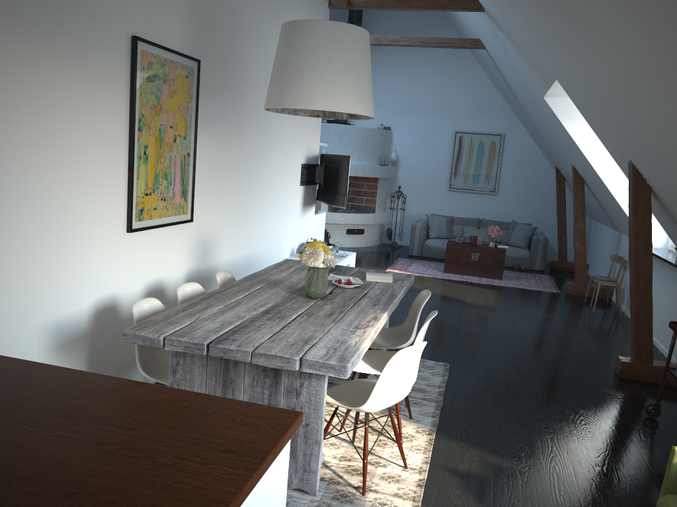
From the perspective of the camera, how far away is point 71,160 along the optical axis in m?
3.10

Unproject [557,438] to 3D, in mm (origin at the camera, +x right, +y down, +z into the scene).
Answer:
(1433, 1208, 3832)

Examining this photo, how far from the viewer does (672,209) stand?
470 centimetres

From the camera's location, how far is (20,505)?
124 centimetres

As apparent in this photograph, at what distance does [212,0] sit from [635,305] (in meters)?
4.24

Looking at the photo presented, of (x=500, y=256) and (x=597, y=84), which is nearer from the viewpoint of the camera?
(x=597, y=84)

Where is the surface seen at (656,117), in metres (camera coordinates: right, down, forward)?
(1.93, -0.83, 3.56)

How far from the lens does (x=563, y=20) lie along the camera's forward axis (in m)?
4.03

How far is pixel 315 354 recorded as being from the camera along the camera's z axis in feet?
8.95

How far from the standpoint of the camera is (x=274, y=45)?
5.64 meters

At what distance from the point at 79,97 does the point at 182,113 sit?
104cm

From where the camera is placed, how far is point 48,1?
2.82 m

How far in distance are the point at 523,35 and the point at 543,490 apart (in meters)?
4.21

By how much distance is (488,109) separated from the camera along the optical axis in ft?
37.5

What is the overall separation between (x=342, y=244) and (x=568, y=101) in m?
5.41

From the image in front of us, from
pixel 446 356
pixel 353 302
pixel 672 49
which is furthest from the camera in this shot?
pixel 446 356

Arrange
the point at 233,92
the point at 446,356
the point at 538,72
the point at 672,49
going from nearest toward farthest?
1. the point at 672,49
2. the point at 233,92
3. the point at 446,356
4. the point at 538,72

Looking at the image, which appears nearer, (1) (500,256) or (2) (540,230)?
(1) (500,256)

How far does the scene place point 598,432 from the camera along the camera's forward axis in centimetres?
396

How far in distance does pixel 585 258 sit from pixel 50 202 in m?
7.40

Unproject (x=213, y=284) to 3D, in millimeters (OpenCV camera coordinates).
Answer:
(-1055, 260, 4964)

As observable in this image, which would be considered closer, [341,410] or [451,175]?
[341,410]

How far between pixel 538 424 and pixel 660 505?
5.18ft
